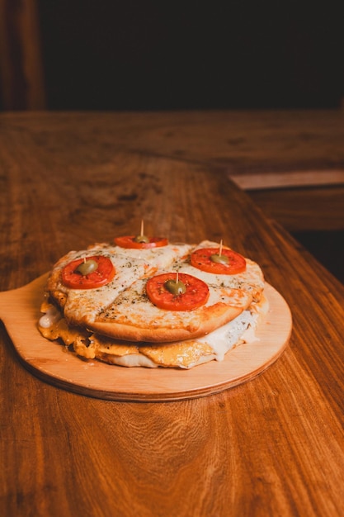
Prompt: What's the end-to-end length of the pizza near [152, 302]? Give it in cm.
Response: Taking its longest dimension, the pizza near [152, 302] measures about 24.3 centimeters.

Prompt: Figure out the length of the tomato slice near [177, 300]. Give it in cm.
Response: The real-world length of the tomato slice near [177, 300] comes to approximately 6.6 centimeters.

